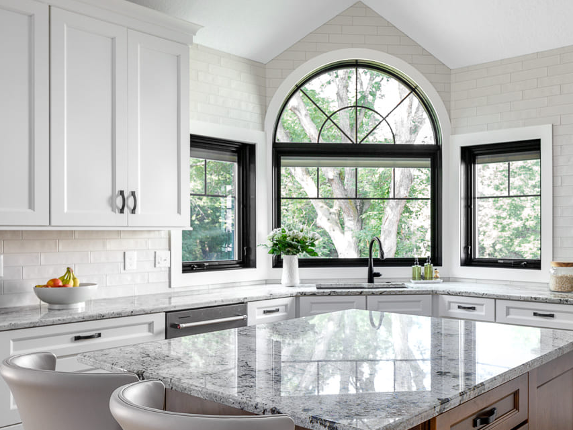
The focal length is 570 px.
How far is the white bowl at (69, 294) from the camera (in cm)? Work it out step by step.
Endpoints: (33, 291), (97, 287)
True span ≈ 33.9 cm
Apparent span = √((97 - 33)² + (291 - 287)²) = 64 px
Distance from the camera = focal length × true span / apparent span = 570 × 33.9 / 64 = 301.9 cm
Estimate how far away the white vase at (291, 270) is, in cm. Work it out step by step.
Endpoints: (290, 254), (290, 286)
True span ≈ 24.7 cm
Apparent span = 286 - 254 = 32 px
Distance from the camera = focal length × true span / apparent span = 570 × 24.7 / 32 = 440.0 cm
